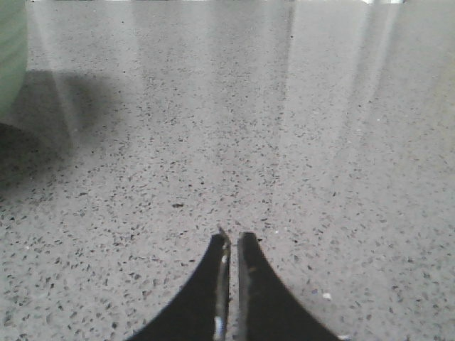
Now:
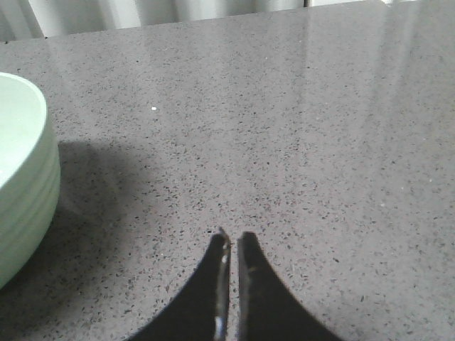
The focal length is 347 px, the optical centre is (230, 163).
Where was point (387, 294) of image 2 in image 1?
[358, 191]
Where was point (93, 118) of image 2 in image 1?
[70, 56]
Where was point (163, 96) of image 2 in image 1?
[146, 46]
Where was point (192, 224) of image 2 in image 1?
[162, 135]
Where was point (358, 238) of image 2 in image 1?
[332, 151]
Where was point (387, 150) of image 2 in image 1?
[364, 94]
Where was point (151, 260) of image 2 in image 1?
[115, 157]
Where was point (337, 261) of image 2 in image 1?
[309, 166]
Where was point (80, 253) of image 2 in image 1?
[38, 148]
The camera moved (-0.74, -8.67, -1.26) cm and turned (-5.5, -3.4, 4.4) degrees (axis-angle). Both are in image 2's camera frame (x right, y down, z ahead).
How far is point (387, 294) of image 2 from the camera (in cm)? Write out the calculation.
In image 1: (358, 191)
Lens distortion: small
With the camera's turn undone = (358, 191) rotated by (5.5, 3.4, -4.4) degrees = (382, 147)
Parallax in y = 147 - 294 = -147 px
Pixels from centre = 147 - 163 = -16 px
Depth = (focal length × move down - pixels from centre × move ahead) / parallax = (347 × (-8.67) - (-16) × (-1.26)) / (-147) = (-3008.49 - 20.16) / (-147) = -3028.65 / (-147) = 20.6 cm
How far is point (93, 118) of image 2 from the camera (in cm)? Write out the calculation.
In image 1: (70, 56)
Lens distortion: small
With the camera's turn undone = (70, 56) rotated by (5.5, 3.4, -4.4) degrees = (81, 34)
Parallax in y = 34 - 118 = -84 px
Pixels from centre = 34 - 163 = -129 px
Depth = (focal length × move down - pixels from centre × move ahead) / parallax = (347 × (-8.67) - (-129) × (-1.26)) / (-84) = (-3008.49 - 162.54) / (-84) = -3171.03 / (-84) = 37.8 cm
